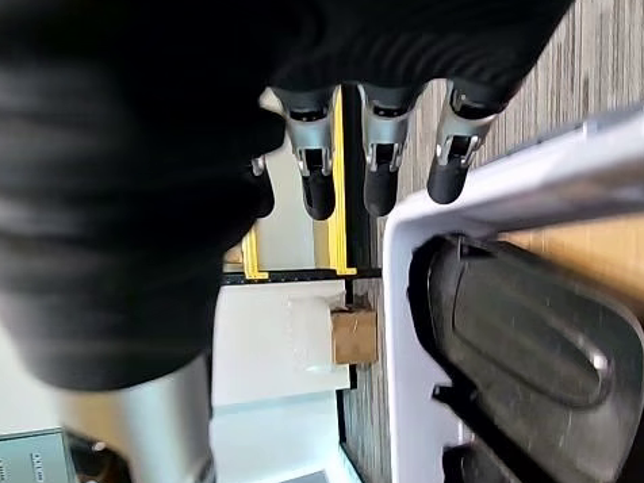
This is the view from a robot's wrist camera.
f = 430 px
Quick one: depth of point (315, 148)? 0.154 m, roughly.
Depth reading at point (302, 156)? Depth: 0.158 m.
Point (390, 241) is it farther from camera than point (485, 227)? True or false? true
